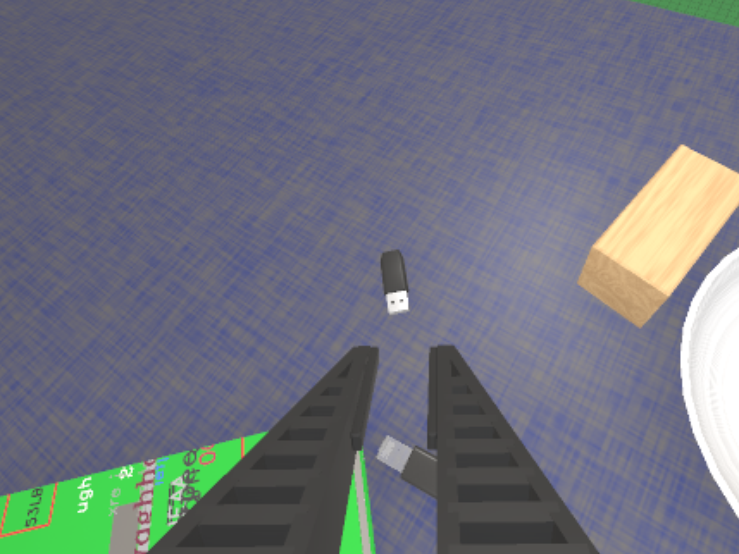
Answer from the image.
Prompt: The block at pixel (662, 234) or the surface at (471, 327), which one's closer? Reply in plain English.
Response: In the comparison between the surface at (471, 327) and the block at pixel (662, 234), the closer to the camera is the block at pixel (662, 234).

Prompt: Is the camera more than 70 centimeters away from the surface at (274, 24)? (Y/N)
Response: N

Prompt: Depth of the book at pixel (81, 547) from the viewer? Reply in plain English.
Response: The range from the camera to the book at pixel (81, 547) is 23.3 centimeters.

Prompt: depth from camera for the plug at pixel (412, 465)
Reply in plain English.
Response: In camera coordinates, the plug at pixel (412, 465) has a depth of 22.2 centimeters.

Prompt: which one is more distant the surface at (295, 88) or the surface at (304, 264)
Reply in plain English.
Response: In this photo, of the surface at (295, 88) and the surface at (304, 264), the more distant one is the surface at (295, 88).

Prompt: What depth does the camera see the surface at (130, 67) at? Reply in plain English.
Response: From the lens, the surface at (130, 67) is about 43.2 centimeters away.

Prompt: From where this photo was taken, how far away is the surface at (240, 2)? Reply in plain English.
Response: The range from the camera to the surface at (240, 2) is 44.6 centimeters.

